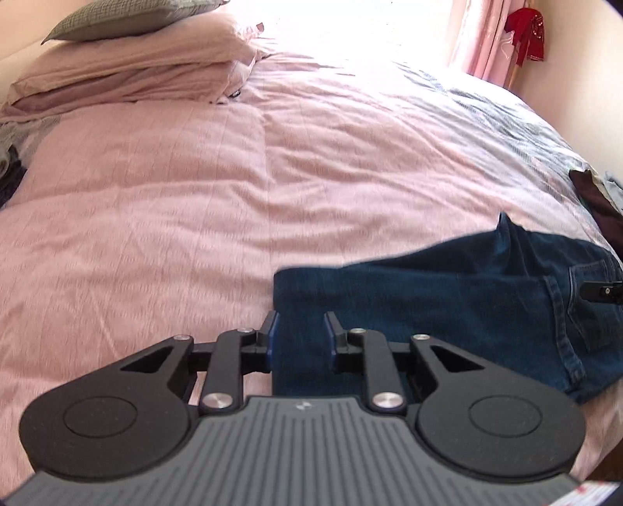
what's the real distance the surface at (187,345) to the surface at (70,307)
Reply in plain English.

Around 20.7 cm.

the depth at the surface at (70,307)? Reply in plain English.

Close to 19.4 cm.

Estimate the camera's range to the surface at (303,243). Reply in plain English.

28.5 cm.

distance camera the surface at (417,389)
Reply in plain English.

I'd estimate 8.1 cm.

